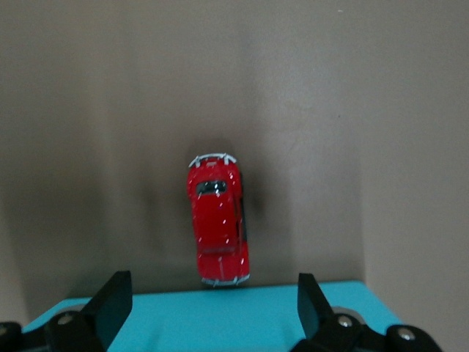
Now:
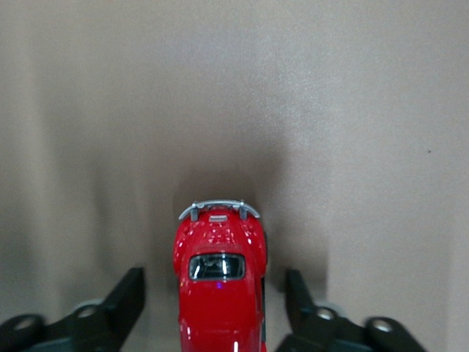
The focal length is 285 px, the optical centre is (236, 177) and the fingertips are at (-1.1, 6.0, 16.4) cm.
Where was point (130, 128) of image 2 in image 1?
[157, 116]
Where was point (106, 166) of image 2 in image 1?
[145, 140]
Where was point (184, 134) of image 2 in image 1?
[188, 117]
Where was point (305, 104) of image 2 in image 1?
[260, 92]
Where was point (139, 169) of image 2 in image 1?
[164, 140]
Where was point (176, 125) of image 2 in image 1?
[184, 112]
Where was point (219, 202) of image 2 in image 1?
[212, 155]
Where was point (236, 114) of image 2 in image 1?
[219, 102]
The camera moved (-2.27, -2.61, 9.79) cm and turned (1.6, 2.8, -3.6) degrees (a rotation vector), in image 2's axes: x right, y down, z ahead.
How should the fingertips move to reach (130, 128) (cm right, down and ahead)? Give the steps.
In image 1: (157, 116)
Lens distortion: small
With the camera's turn undone = (157, 116) rotated by (-1.6, -2.8, 3.6) degrees = (146, 118)
Shift in x = 146 - 130 = 16 px
Pixels from centre = 146 - 236 = -90 px
Depth = (focal length × move right - pixels from centre × move ahead) / shift = (285 × (-2.27) - (-90) × 9.79) / 16 = (-646.95 - (-881.1)) / 16 = 234.15 / 16 = 14.6 cm
Right of the camera = (x - centre x) × depth / focal length = (130 - 236) × 14.6 / 285 = -5.4 cm
Down from the camera = (y - centre y) × depth / focal length = (128 - 177) × 14.6 / 285 = -2.5 cm
From the fingertips = (right, down, depth) - fingertips = (-5.4, -2.5, 14.6) - (-1.1, 6.0, 16.4) = (-4.3, -8.5, -1.8) cm
Between the fingers? no
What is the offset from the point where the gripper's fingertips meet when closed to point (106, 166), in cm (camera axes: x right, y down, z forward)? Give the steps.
In image 1: (145, 140)
Lens distortion: small
With the camera's turn undone = (145, 140) rotated by (-1.6, -2.8, 3.6) degrees = (132, 141)
Shift in x = 132 - 106 = 26 px
Pixels from centre = 132 - 236 = -104 px
Depth = (focal length × move right - pixels from centre × move ahead) / shift = (285 × (-2.27) - (-104) × 9.79) / 26 = (-646.95 - (-1018.16)) / 26 = 371.21 / 26 = 14.3 cm
Right of the camera = (x - centre x) × depth / focal length = (106 - 236) × 14.3 / 285 = -6.5 cm
Down from the camera = (y - centre y) × depth / focal length = (166 - 177) × 14.3 / 285 = -0.6 cm
From the fingertips = (right, down, depth) - fingertips = (-6.5, -0.6, 14.3) - (-1.1, 6.0, 16.4) = (-5.4, -6.6, -2.1) cm
Between the fingers? no
